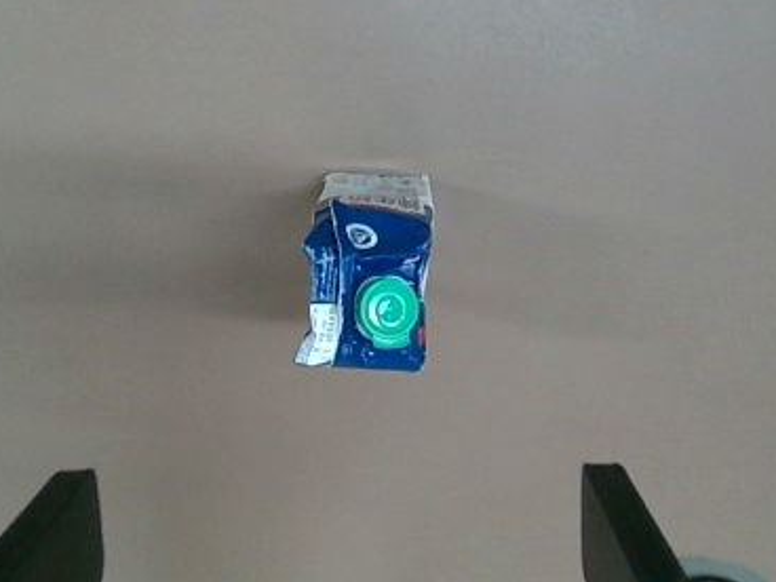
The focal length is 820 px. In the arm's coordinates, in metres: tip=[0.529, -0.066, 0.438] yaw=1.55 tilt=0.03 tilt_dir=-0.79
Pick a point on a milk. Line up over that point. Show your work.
Milk: pixel (367, 277)
Where the gripper would land: (379, 227)
Offset right in the picture ≈ -0.007 m
Offset up in the picture ≈ -0.022 m
Picture right, in the arm's axes = (cos(yaw), sin(yaw)) = (cos(1.55), sin(1.55)) = (0.021, 1.000)
Picture up, in the arm's axes = (-sin(yaw), cos(yaw)) = (-1.000, 0.021)
Move = offset right · picture right + offset up · picture up = -0.007 · (0.021, 1.000) + (-0.022) · (-1.000, 0.021) = (0.022, -0.007) m
Target = tip + move = (0.529, -0.066) + (0.022, -0.007) = (0.551, -0.073) m
Distance to move = √(0.022² + (-0.007)²) = 0.023 m
Lined up before moving (within 0.02 m)? 0.023 ≥ 0.02, so no
